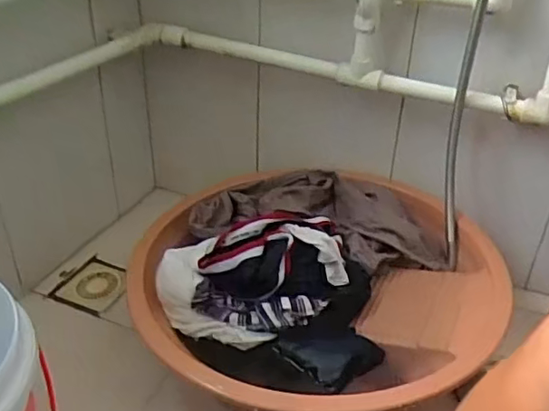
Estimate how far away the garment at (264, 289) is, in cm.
73.4
